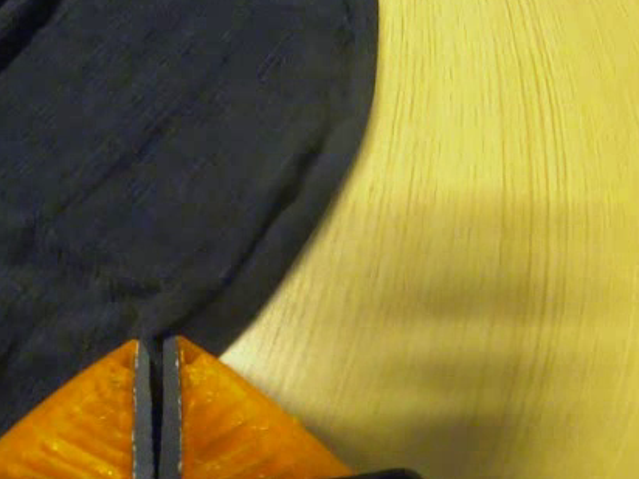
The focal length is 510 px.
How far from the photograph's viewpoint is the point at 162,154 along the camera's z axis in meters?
0.173

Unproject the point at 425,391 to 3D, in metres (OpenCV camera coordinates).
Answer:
(0.040, 0.058, 0.168)

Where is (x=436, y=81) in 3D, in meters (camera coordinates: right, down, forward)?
(0.055, -0.075, 0.212)

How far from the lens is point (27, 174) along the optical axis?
0.515 ft

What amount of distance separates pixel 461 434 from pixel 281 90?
0.162 meters

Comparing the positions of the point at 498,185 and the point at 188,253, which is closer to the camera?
the point at 188,253

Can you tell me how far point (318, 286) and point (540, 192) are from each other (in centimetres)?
10.6

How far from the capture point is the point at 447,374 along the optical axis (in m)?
0.172

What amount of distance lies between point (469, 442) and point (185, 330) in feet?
0.366

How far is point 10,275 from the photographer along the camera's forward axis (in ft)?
0.477

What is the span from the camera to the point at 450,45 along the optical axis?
223mm

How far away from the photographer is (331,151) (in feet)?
0.617

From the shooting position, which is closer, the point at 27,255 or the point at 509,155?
the point at 27,255

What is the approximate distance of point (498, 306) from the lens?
183 mm

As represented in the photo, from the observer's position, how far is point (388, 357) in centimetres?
17.0

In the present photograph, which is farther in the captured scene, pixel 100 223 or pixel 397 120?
pixel 397 120

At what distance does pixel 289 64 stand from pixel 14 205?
0.126 meters

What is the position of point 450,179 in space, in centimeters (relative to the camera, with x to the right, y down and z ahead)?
(5.2, -2.5, 19.5)

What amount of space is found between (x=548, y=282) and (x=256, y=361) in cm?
11.7

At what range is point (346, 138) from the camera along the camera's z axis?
191 millimetres

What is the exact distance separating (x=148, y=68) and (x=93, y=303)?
0.347 feet
